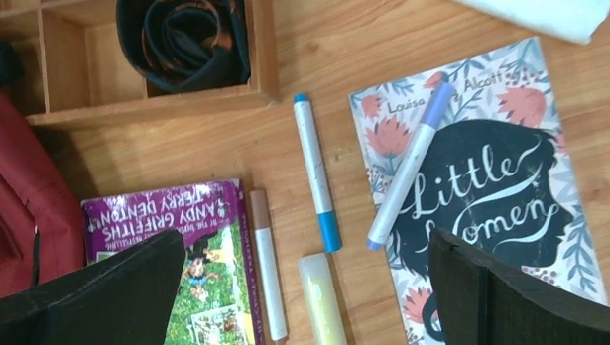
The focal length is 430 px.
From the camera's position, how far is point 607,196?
0.284m

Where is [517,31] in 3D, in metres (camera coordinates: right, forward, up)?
(0.153, 0.301, 0.101)

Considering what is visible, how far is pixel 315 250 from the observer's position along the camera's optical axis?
332 mm

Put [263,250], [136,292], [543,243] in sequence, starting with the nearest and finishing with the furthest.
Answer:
[136,292] → [543,243] → [263,250]

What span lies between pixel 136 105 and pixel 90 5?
0.314ft

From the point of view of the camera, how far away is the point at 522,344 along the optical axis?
0.077 metres

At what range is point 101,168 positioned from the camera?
1.242 ft

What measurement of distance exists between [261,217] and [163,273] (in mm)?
204

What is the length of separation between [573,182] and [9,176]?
0.390 m

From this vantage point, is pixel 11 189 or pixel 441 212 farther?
pixel 11 189

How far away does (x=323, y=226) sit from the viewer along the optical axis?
1.050 feet

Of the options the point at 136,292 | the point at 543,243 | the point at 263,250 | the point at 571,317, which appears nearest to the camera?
the point at 571,317

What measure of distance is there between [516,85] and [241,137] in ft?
0.673

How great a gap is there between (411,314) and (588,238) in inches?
4.86

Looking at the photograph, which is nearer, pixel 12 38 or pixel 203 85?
pixel 203 85

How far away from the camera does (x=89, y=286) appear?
0.303ft

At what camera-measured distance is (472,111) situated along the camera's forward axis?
28.1 cm

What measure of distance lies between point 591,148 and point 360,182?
16.3 centimetres

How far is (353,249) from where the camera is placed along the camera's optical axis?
325 mm

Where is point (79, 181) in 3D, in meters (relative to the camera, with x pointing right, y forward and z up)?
(-0.199, 0.384, -0.009)

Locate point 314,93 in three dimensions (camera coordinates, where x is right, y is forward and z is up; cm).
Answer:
(0.8, 33.5, 6.1)

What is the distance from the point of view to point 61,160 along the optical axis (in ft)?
1.275

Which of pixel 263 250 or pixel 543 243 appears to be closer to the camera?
pixel 543 243
